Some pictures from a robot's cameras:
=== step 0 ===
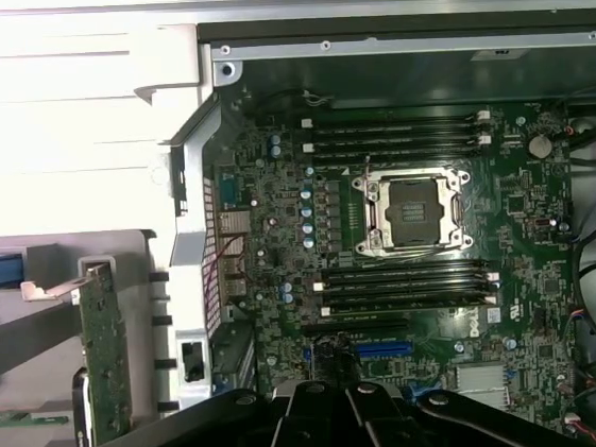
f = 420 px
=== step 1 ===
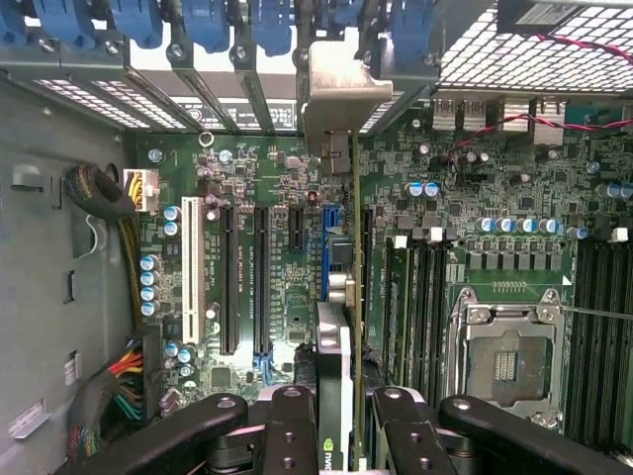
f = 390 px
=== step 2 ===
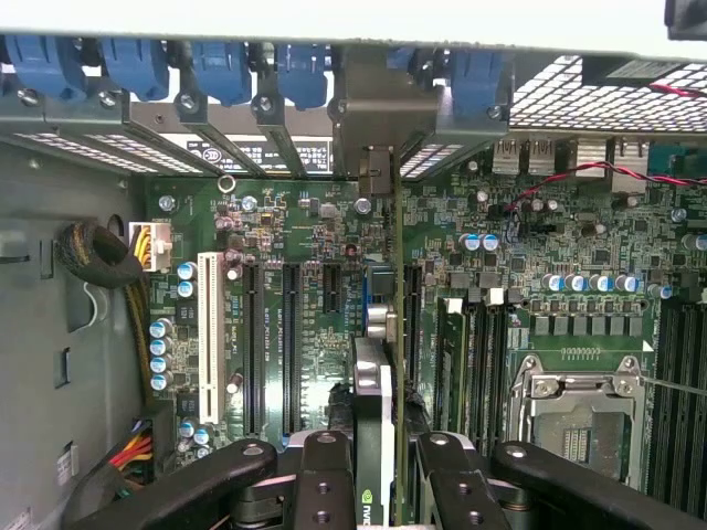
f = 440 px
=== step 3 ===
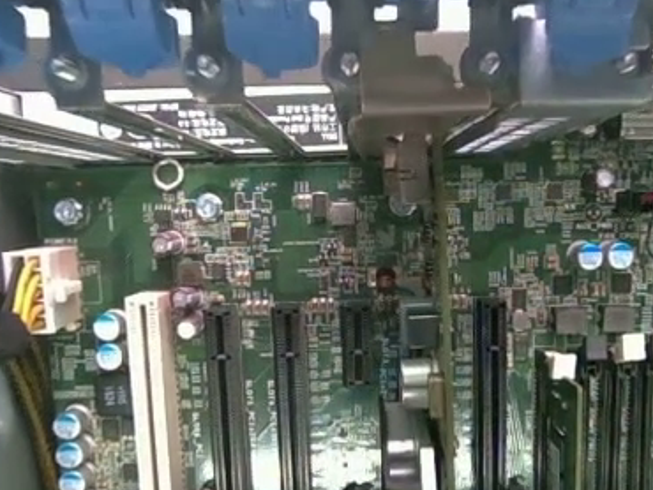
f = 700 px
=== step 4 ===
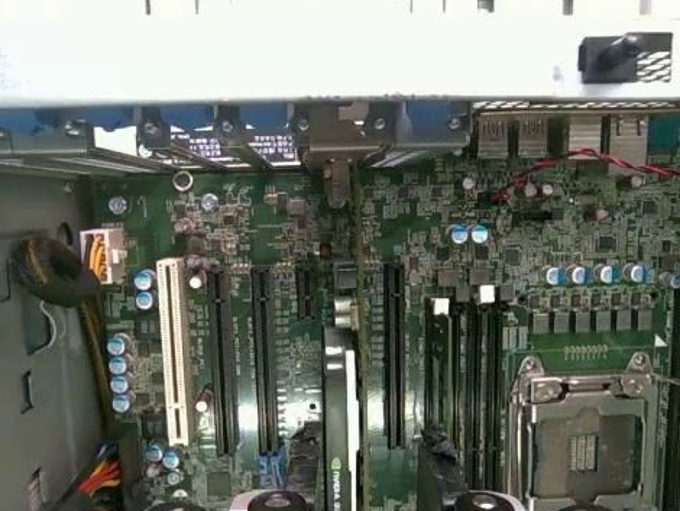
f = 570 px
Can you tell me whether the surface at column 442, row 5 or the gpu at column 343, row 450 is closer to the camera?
The gpu at column 343, row 450 is the nearer one.
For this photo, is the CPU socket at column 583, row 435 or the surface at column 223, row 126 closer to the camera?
The surface at column 223, row 126.
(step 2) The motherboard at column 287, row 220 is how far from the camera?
22.5 centimetres or so.
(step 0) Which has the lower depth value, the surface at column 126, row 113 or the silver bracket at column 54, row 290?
That would be the silver bracket at column 54, row 290.
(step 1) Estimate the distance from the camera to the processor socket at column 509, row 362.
About 25.0 centimetres from the camera.
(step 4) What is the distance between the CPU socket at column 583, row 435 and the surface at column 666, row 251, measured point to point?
Around 9.9 centimetres, point to point.
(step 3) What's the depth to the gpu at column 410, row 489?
Its depth is about 15.0 centimetres.
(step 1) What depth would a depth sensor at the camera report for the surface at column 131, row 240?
Maybe 22.8 centimetres.
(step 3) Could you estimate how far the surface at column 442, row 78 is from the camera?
About 10.4 centimetres from the camera.
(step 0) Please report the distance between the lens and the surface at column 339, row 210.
Close to 35.4 centimetres.
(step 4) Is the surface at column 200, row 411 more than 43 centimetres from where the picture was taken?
nope
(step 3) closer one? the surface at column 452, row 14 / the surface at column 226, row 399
The surface at column 452, row 14 is in front.
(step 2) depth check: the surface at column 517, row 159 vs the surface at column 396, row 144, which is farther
The surface at column 517, row 159 is farther.
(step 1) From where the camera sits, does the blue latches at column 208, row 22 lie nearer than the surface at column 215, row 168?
yep
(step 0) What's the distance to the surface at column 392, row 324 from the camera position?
I'd say 35.6 centimetres.
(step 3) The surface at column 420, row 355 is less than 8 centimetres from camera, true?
nope
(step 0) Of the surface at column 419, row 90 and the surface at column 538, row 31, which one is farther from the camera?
That's the surface at column 419, row 90.
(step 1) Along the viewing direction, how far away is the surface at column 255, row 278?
That's 23.9 centimetres.
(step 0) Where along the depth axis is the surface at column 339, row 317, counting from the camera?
About 35.8 centimetres from the camera.
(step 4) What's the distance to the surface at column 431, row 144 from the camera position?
I'd estimate 15.8 centimetres.
